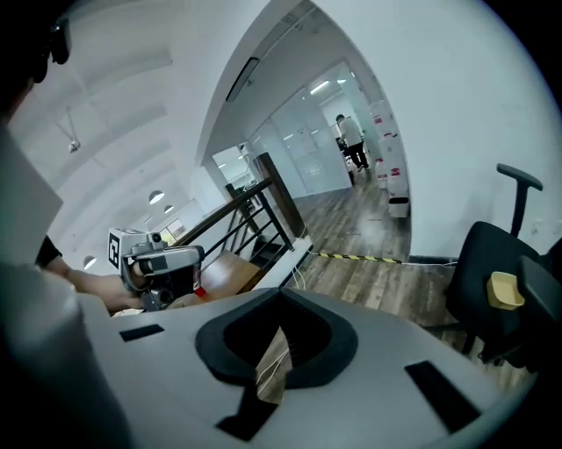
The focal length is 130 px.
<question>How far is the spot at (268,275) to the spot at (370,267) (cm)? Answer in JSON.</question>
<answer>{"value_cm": 108.6}</answer>
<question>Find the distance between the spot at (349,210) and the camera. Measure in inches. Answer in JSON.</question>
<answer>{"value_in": 78.3}</answer>
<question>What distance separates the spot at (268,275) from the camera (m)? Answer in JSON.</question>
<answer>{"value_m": 1.514}</answer>
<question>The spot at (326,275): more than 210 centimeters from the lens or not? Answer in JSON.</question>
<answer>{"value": false}</answer>
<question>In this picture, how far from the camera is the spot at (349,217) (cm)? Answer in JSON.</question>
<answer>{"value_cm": 181.6}</answer>
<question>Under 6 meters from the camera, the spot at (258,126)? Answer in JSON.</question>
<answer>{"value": true}</answer>
